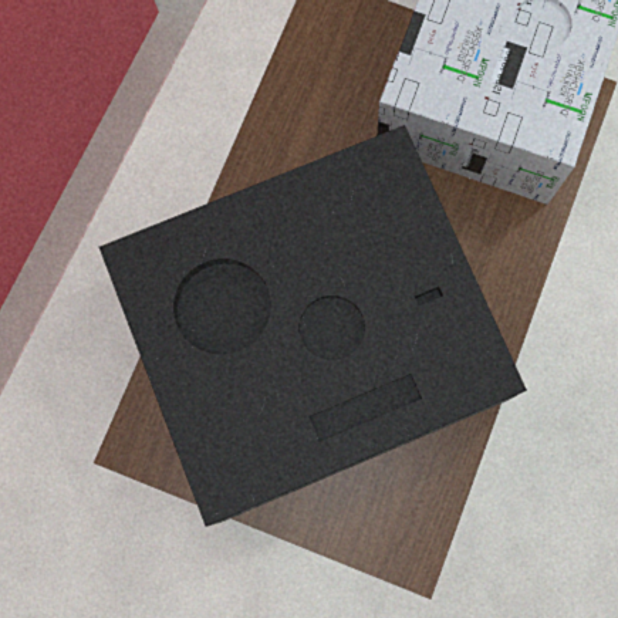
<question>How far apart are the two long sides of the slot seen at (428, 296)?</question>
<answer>0.6 cm</answer>
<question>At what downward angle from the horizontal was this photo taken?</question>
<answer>78 deg</answer>
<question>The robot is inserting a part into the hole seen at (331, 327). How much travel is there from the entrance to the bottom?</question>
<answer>0.5 cm</answer>
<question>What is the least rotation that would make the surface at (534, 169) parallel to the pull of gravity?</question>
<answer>0 deg</answer>
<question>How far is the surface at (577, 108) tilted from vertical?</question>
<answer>90 deg</answer>
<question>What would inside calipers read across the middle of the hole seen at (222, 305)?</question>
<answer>5.1 cm</answer>
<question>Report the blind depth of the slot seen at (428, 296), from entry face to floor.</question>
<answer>0.8 cm</answer>
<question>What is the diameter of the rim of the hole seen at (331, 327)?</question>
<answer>3.4 cm</answer>
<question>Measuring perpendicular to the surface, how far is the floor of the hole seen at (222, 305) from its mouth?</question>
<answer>1.0 cm</answer>
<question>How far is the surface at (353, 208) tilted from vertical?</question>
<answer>90 deg</answer>
